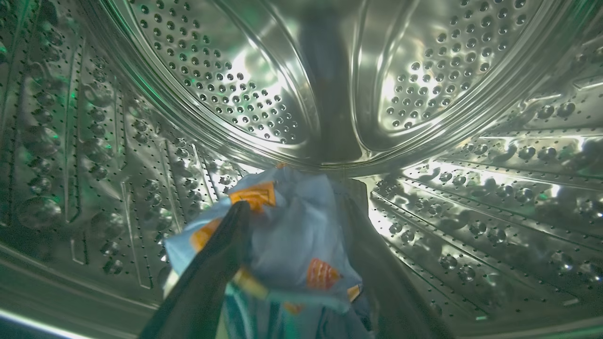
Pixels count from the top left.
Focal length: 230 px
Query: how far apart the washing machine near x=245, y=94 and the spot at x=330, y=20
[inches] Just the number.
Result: 5.3
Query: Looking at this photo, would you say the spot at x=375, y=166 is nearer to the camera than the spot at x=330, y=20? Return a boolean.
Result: False
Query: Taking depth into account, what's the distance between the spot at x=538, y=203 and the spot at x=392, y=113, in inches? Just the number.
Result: 6.4
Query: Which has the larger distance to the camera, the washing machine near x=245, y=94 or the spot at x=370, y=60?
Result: washing machine near x=245, y=94
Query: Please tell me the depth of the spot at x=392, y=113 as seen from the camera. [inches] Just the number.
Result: 11.2
